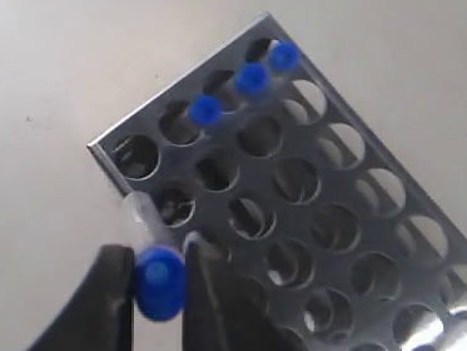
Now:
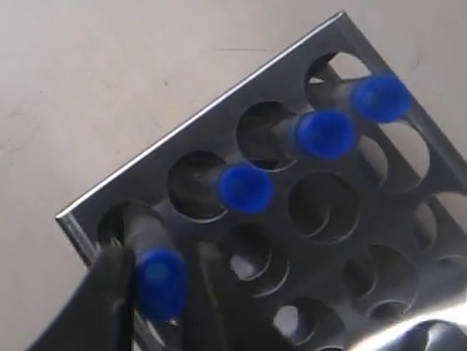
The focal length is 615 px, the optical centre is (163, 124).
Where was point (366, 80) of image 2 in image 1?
[277, 47]
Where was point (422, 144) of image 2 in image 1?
[321, 94]
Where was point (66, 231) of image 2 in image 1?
[95, 156]
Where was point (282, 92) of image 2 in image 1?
[231, 63]
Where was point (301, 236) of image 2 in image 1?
[246, 153]
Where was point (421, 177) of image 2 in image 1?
[320, 114]
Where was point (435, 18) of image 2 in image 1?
[346, 26]
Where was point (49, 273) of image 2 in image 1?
[74, 214]
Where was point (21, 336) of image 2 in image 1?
[55, 260]
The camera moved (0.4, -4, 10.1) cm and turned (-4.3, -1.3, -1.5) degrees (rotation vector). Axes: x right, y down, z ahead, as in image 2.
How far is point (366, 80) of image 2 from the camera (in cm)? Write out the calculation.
Match in image 1: (277, 47)
Lens distortion: small
Without the rotation = (277, 47) rotated by (4.3, 1.3, 1.5) degrees = (296, 2)
Shift in y = 2 − 80 = -78 px
Pixels from centre = 2 − 124 = -122 px
Depth = (focal length × move down − pixels from centre × move ahead) / shift = (615 × (-4) − (-122) × 10.1) / (-78) = (-2460 − (-1232.2)) / (-78) = -1227.8 / (-78) = 15.7 cm
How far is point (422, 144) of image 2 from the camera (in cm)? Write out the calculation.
Match in image 1: (321, 94)
Lens distortion: small
Without the rotation = (321, 94) rotated by (4.3, 1.3, 1.5) degrees = (338, 52)
Shift in y = 52 − 144 = -92 px
Pixels from centre = 52 − 124 = -72 px
Depth = (focal length × move down − pixels from centre × move ahead) / shift = (615 × (-4) − (-72) × 10.1) / (-92) = (-2460 − (-727.2)) / (-92) = -1732.8 / (-92) = 18.8 cm
